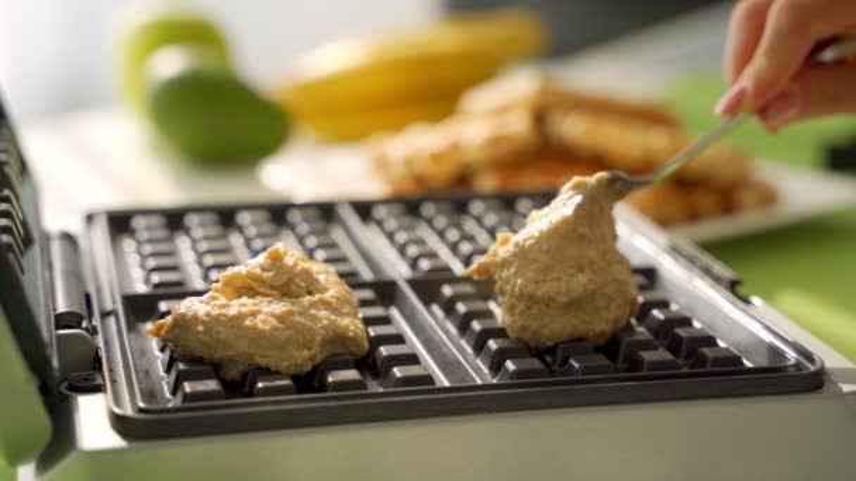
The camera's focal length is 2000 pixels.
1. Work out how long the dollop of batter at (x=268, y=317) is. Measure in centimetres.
about 7.6 centimetres
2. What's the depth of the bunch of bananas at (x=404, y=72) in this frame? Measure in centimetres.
about 124.2 centimetres
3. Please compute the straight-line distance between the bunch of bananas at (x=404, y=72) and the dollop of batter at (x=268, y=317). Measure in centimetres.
about 54.0 centimetres
